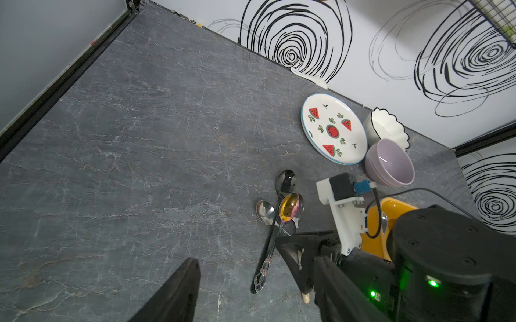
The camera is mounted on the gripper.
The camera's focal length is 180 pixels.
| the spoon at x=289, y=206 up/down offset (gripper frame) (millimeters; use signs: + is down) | 131 |
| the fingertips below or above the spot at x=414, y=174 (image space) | below |
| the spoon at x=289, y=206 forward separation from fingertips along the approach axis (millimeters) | 203 |
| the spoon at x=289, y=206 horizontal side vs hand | right |
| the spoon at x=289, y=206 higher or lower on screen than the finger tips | higher |
